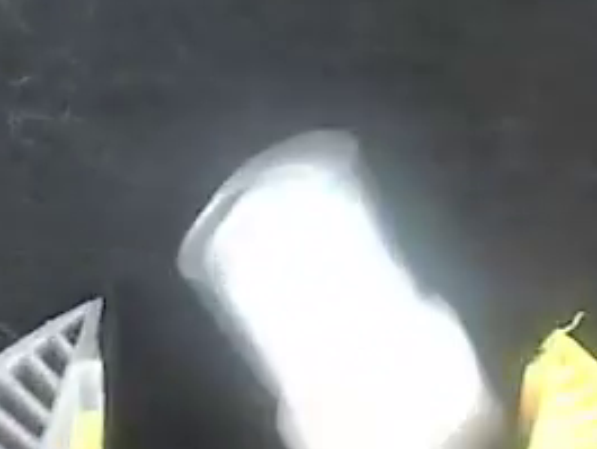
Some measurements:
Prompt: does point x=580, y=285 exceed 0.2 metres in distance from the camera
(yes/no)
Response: no

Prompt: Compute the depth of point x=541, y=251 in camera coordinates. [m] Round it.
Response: about 0.13 metres

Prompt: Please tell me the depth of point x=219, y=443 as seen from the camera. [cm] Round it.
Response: about 14 centimetres

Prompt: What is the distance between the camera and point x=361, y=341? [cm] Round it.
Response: about 11 centimetres

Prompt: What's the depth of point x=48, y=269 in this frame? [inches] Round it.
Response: about 5 inches

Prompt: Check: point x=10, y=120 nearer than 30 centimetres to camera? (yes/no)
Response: yes

